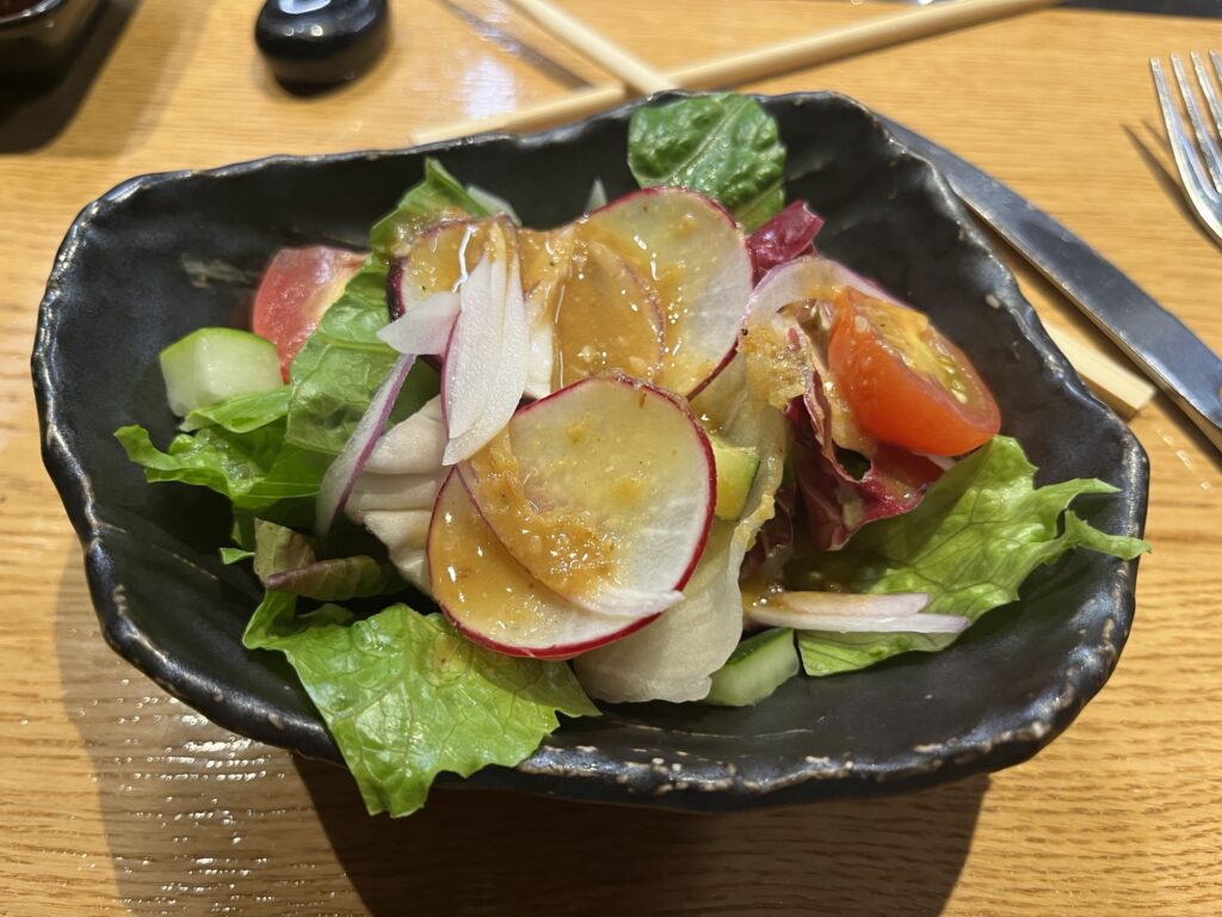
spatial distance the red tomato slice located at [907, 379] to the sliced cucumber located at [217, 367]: 4.0 inches.
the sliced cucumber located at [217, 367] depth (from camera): 7.1 inches.
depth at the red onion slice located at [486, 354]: 6.4 inches.
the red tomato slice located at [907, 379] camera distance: 6.5 inches.
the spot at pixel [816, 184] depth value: 8.6 inches.
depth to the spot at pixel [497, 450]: 6.2 inches.
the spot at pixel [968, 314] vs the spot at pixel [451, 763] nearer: The spot at pixel [451, 763].
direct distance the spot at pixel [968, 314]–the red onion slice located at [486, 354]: 3.3 inches.
